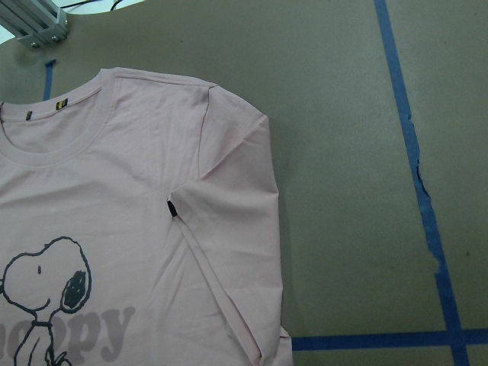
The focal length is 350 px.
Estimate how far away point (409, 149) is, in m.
0.30
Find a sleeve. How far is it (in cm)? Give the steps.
Location: (224, 211)
Edge pixels: (218, 86), (228, 324)
Span in the image = √((228 − 218)² + (324 − 86)²) = 238 px
Physical span ≈ 23.1 cm
Distance = focal length × physical span / span in the image = 350 × 23.1 / 238 = 34.0 cm
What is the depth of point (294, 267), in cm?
29.7
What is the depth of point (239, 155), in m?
0.33
